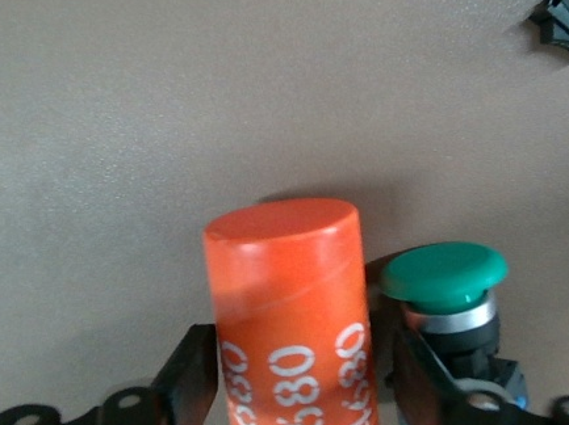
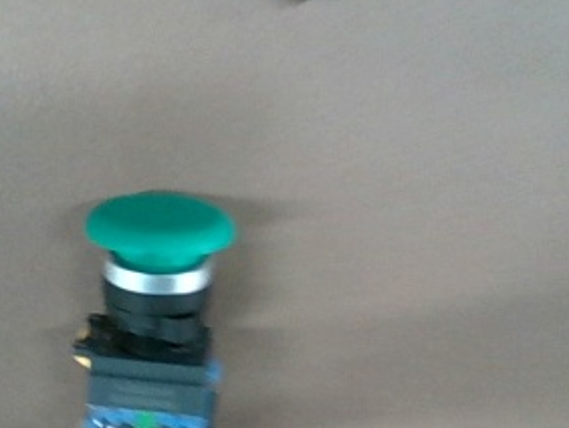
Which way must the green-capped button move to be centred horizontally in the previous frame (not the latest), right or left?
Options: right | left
left
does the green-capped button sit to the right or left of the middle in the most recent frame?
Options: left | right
left
